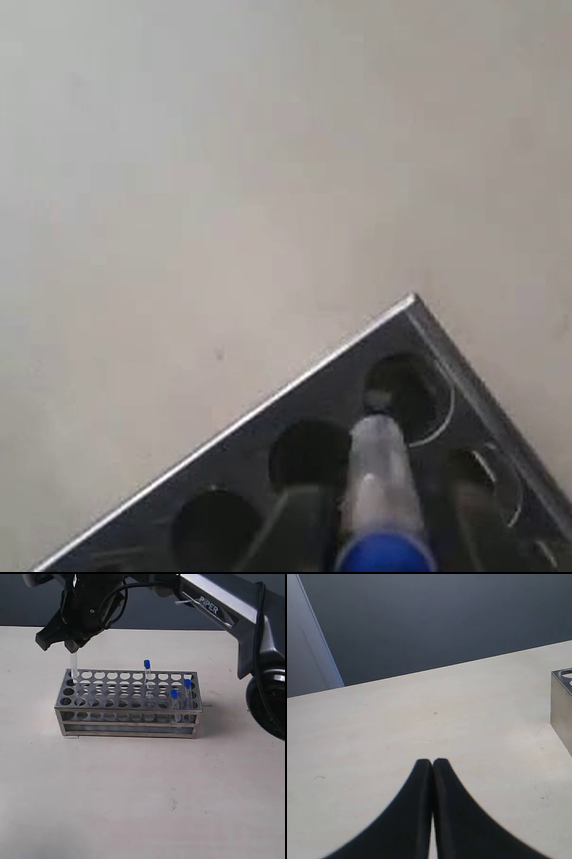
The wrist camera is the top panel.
Depth-wise, of the blue-capped tube near (389, 553) and the surface at (123, 520), the nearer is the blue-capped tube near (389, 553).
In camera coordinates, the surface at (203, 563) has a depth of 0.20 metres.
Along the camera's viewing axis, the surface at (537, 323) is 0.30 metres out.
The real-world distance between the blue-capped tube near (389, 553) and the surface at (203, 563) is approximately 0.11 metres.
The picture puts the surface at (516, 500) at a depth of 0.20 metres.
Seen from the camera, the surface at (430, 21) lies at a depth of 0.32 metres.
Along the camera's viewing axis, the surface at (430, 202) is 0.31 metres out.
